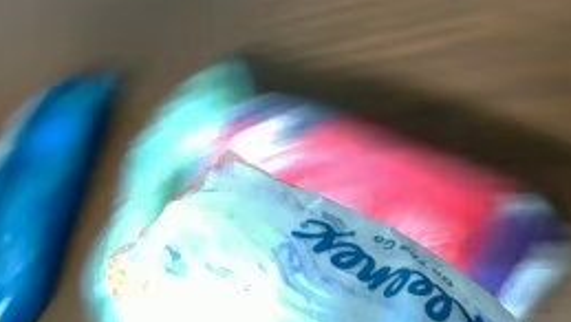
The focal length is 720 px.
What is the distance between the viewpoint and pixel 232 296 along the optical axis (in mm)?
80

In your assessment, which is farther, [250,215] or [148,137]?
[148,137]

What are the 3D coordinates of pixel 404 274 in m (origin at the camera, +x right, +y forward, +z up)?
(0.014, 0.080, -0.013)

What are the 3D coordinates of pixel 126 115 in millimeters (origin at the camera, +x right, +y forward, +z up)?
(-81, 390, 22)

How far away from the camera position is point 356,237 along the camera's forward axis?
8.5 cm

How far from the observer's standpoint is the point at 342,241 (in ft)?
0.275

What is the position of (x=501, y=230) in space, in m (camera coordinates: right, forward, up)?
(0.060, 0.190, -0.019)

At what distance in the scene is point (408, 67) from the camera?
0.960ft

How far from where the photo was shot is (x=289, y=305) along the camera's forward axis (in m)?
0.077

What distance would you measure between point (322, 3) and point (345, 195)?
0.138 metres

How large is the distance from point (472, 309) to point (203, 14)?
1.047ft

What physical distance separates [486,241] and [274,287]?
126mm

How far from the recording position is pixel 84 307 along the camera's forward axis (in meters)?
0.364

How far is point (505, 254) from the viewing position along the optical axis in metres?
0.191

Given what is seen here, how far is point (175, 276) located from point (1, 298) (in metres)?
0.311

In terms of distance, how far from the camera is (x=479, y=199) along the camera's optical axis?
0.197 metres

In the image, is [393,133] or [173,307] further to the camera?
[393,133]

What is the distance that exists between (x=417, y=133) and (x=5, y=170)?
213 mm

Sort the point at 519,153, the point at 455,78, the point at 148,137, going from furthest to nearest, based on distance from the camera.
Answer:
1. the point at 148,137
2. the point at 455,78
3. the point at 519,153

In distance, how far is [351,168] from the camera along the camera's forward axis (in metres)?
0.223

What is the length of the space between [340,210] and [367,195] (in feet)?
0.416

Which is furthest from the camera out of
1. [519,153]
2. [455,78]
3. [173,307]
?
[455,78]
